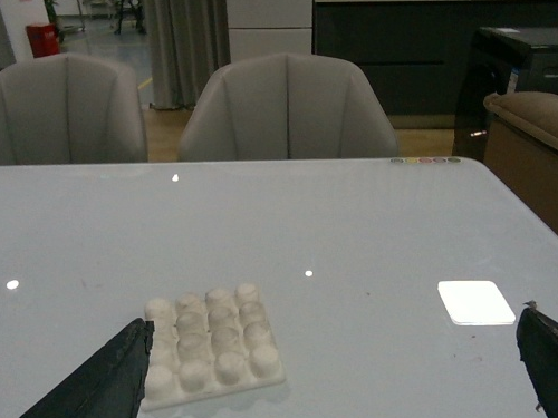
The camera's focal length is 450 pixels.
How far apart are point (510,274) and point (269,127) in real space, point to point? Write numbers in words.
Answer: Sixty-three centimetres.
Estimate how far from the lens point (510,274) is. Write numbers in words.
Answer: Fifty-six centimetres.
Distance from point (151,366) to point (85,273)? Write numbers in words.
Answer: Twenty centimetres.
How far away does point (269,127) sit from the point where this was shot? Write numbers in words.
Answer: One hundred three centimetres.
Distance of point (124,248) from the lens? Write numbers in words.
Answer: Sixty-two centimetres.
